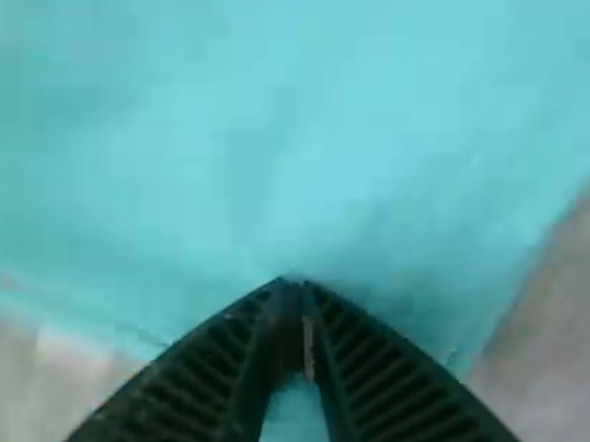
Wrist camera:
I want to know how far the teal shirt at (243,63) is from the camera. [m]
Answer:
0.131
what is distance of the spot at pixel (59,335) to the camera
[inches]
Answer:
6.1
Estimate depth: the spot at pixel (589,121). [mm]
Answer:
128
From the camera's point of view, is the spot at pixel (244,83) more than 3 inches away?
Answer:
Yes.
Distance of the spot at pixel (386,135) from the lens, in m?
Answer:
0.133
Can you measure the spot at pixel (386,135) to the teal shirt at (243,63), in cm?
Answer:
3.2
